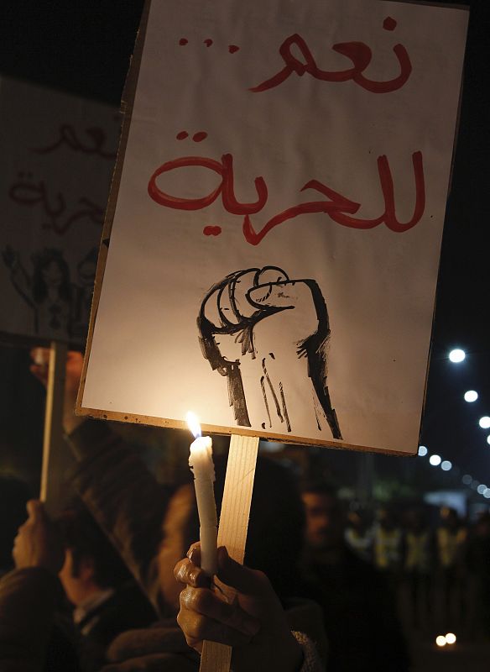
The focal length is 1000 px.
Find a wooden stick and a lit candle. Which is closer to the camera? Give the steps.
Wooden stick: at (53, 412), depth ≈ 198.0 cm
Lit candle: at (204, 495), depth ≈ 88.2 cm
Compare the depths: 88.2 < 198.0
Closer: lit candle
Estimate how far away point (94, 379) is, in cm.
103.4
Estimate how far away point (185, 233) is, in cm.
105.7
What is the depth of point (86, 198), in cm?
190.2
